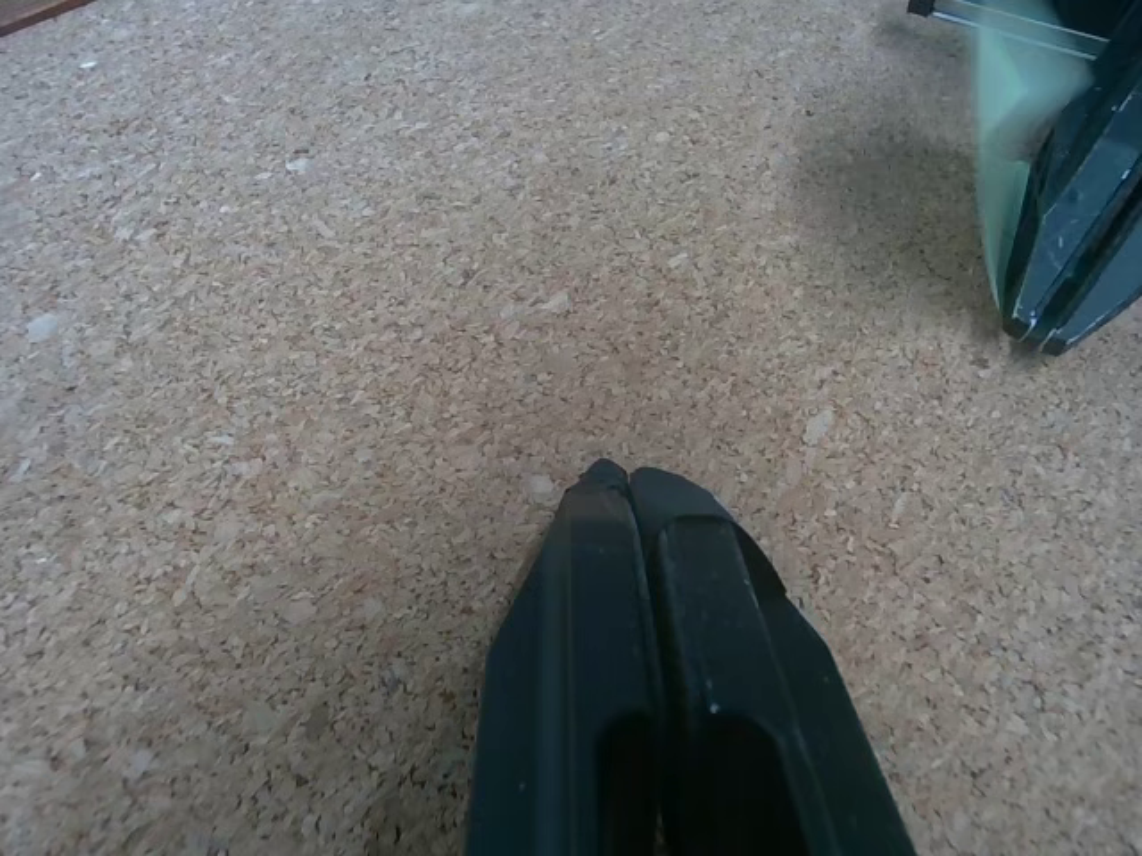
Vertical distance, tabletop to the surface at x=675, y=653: 1.3 inches
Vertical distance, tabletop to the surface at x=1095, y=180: 0.9 inches
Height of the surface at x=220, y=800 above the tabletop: 0.0 inches
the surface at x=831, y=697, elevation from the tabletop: 1.3 inches
